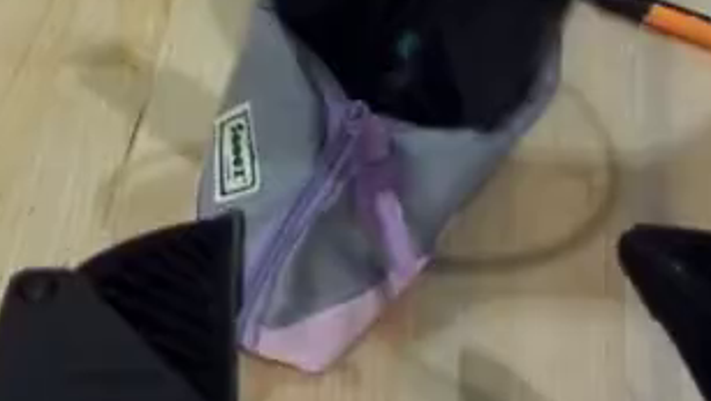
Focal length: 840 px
Prompt: How far into the scene is the spot at 387,10, counting from the camera?
Response: roughly 29.4 cm

Prompt: From this vantage point, how far off is the spot at 378,77?
Response: roughly 31.0 cm

Prompt: What distance separates the spot at 239,126 from the camera?
Response: roughly 31.8 cm

